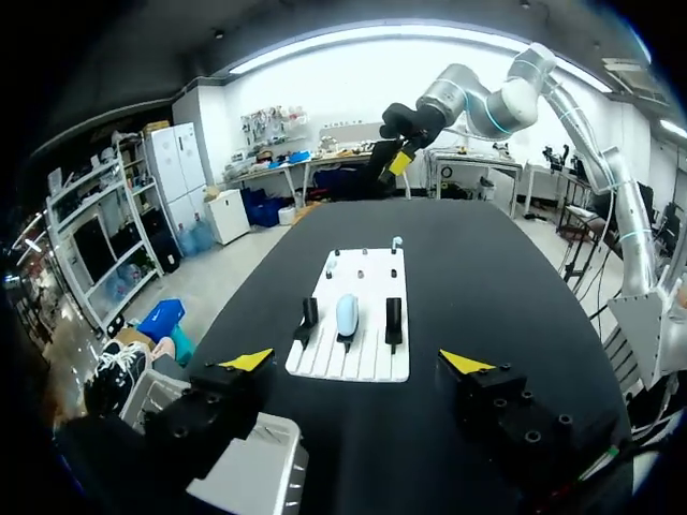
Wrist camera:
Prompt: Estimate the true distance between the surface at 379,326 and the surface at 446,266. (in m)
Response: ~0.201 m

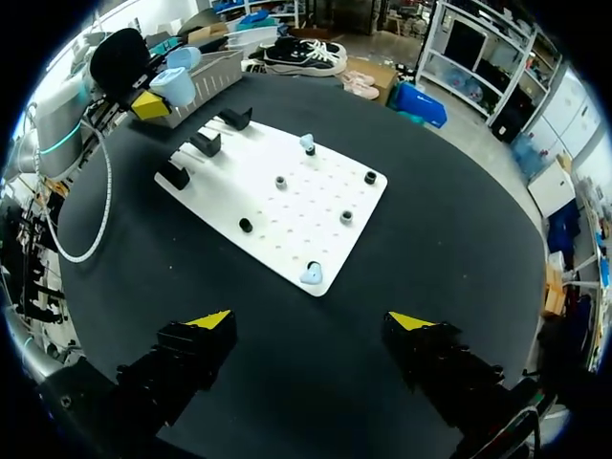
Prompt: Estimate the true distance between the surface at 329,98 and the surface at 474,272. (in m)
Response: ~0.359 m

